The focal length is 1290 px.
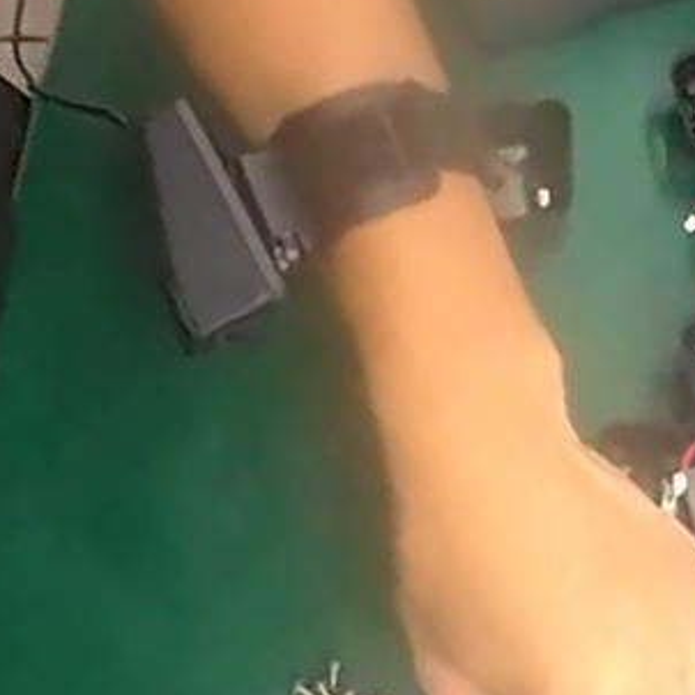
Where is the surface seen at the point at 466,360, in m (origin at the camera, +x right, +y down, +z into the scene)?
(0.032, 0.003, 0.344)

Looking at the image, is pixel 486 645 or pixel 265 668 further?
pixel 265 668

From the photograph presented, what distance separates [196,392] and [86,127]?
0.101 metres

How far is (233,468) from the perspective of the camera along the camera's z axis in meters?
0.426

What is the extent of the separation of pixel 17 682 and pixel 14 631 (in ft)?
0.050

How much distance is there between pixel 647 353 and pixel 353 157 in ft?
0.482

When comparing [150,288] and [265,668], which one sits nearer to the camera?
[265,668]

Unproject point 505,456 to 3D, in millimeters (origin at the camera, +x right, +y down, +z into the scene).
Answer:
(42, 29, 338)

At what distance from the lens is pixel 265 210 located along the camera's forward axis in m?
0.363

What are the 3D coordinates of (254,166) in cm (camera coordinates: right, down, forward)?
(-2.6, -5.1, 36.4)

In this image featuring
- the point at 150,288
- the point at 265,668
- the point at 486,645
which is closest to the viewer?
the point at 486,645

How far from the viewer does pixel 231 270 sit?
0.353m

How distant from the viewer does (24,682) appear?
410 millimetres

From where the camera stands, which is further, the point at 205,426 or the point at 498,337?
the point at 205,426

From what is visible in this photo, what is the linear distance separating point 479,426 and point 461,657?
6.0 centimetres

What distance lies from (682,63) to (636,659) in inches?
8.76

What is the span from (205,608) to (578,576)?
5.34 inches

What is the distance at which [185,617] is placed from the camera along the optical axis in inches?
16.23

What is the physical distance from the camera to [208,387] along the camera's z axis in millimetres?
435

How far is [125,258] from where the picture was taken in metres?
0.448

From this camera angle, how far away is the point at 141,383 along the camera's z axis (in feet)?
1.434

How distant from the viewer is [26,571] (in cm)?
42.1

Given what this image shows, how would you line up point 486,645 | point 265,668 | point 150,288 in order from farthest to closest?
point 150,288 → point 265,668 → point 486,645
